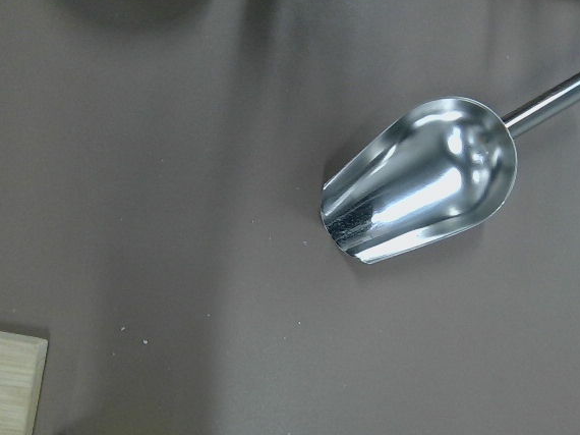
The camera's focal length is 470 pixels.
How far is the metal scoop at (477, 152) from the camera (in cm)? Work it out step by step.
Actual span ≈ 8.6 cm
Edge pixels: (439, 99), (507, 194)
Apparent span = √((507 - 439)² + (194 - 99)²) = 117 px
Distance from the camera = focal length · actual span / apparent span = 470 · 8.6 / 117 = 34.5 cm
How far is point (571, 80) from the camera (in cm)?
34.2
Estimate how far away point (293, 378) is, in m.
0.374
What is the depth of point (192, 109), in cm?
36.7
